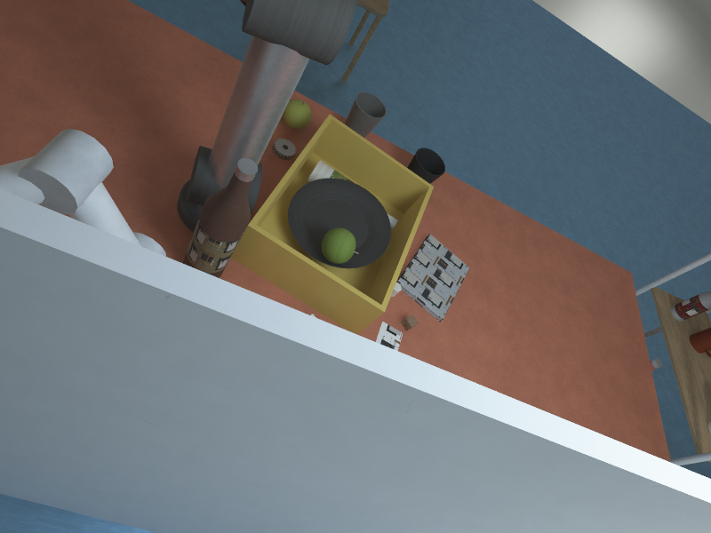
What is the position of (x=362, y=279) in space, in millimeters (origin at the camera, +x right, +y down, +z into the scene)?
(15, 29, 1094)

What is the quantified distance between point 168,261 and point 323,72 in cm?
269.5

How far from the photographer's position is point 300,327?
0.957 feet

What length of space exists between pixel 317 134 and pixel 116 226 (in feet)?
1.843

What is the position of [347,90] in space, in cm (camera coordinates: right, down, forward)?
(-4.8, -99.4, 275.8)

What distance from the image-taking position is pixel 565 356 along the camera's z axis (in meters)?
1.284

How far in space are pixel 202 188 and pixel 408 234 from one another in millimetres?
446

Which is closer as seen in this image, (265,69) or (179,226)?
(265,69)

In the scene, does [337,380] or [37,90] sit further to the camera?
[37,90]

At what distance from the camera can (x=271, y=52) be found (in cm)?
63.8

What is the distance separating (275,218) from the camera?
106.4cm

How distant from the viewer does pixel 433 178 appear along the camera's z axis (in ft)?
4.109

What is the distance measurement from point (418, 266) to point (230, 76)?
66.2 cm

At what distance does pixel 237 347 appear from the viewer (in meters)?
0.306

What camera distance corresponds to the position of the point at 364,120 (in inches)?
48.27

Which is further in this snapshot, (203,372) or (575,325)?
(575,325)

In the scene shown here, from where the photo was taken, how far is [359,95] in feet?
4.082
